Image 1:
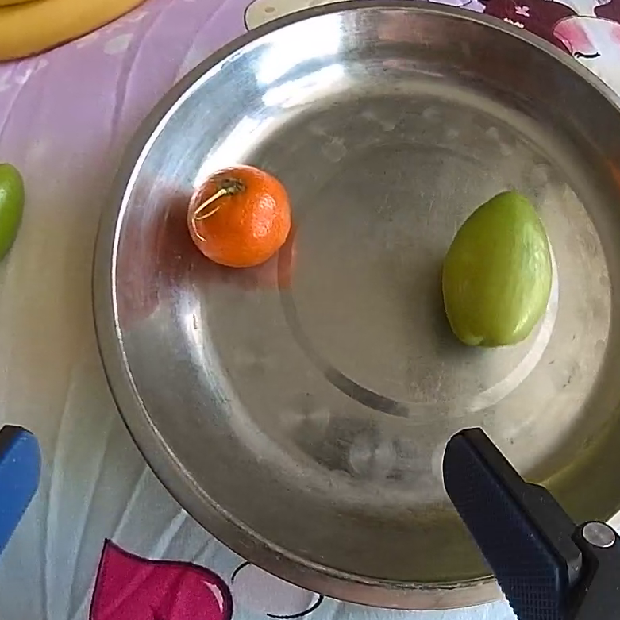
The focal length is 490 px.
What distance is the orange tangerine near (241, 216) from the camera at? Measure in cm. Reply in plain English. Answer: 16.6 centimeters, roughly.
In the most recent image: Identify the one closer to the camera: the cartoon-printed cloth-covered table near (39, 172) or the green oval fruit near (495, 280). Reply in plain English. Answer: The green oval fruit is nearer the lens.
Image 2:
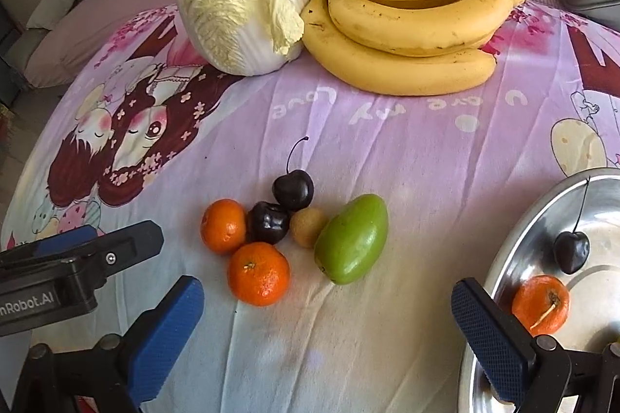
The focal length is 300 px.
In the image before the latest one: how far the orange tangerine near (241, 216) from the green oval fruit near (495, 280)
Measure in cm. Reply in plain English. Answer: About 8.8 centimeters, straight-line.
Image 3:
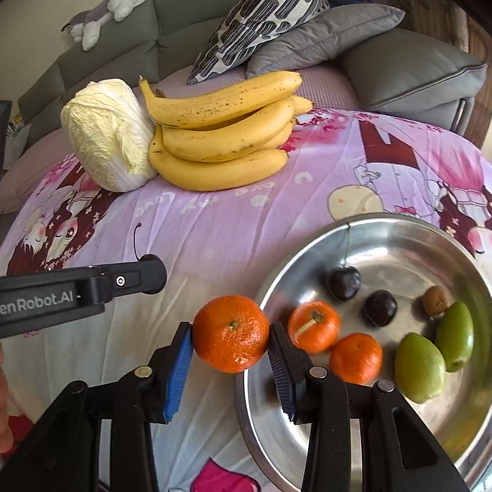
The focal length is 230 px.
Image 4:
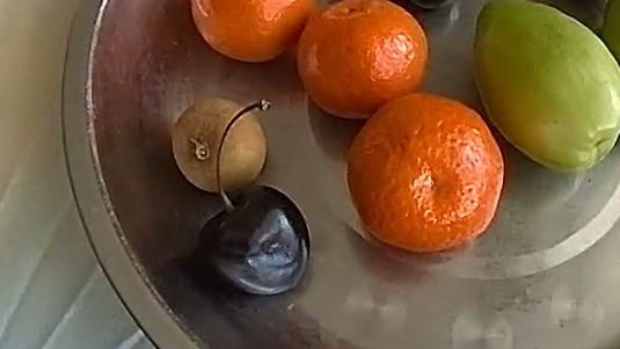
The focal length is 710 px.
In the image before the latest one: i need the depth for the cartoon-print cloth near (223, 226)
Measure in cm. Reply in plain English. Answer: The camera is 23.4 centimeters from the cartoon-print cloth near (223, 226).
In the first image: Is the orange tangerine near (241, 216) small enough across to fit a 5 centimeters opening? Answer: Yes
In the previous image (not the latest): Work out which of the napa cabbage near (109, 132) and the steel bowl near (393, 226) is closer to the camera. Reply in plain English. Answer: The steel bowl.
